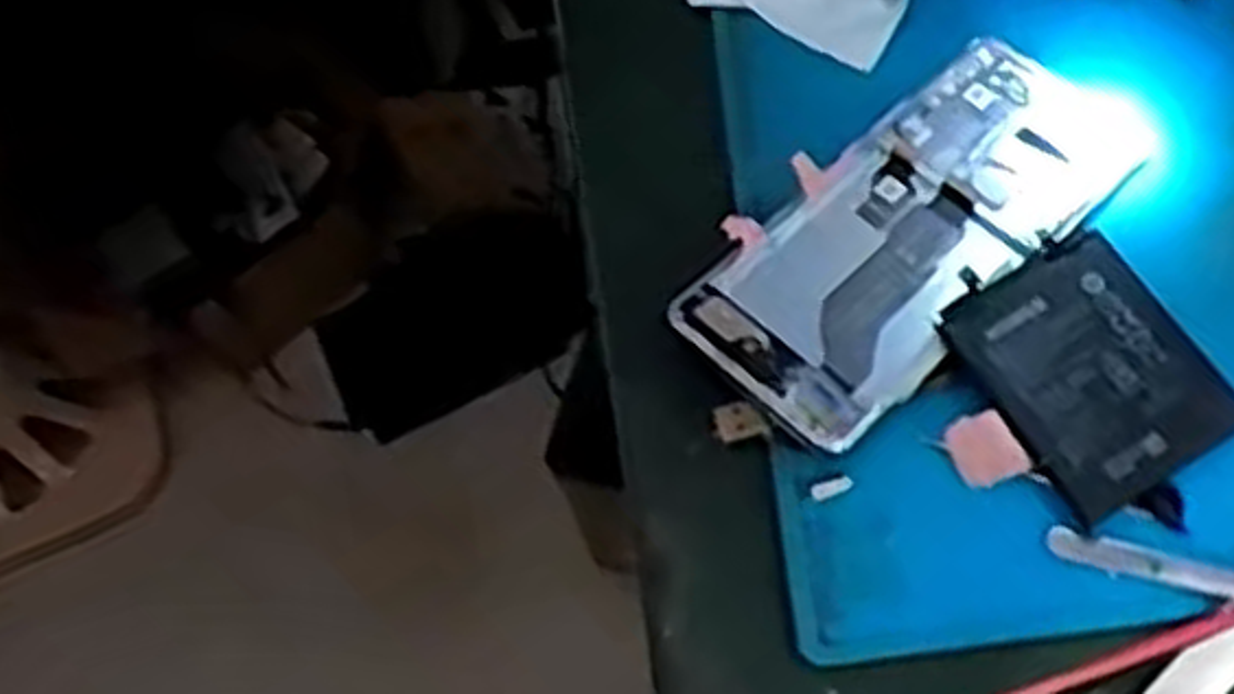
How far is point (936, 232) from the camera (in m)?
0.480
